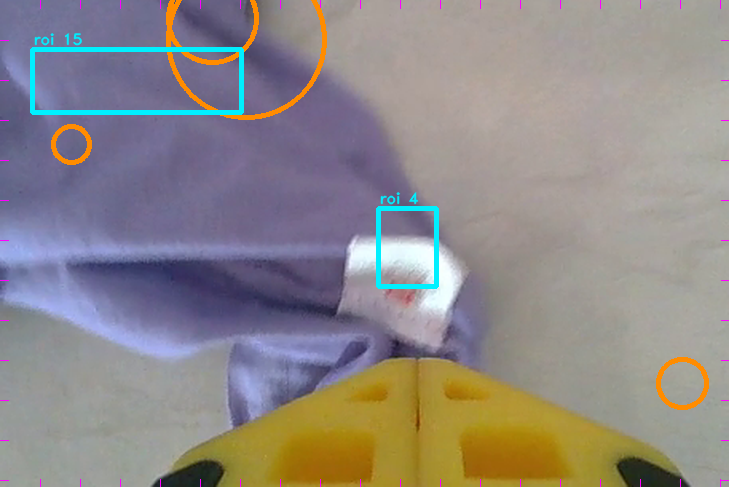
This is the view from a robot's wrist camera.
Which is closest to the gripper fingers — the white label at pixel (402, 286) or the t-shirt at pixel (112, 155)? The white label.
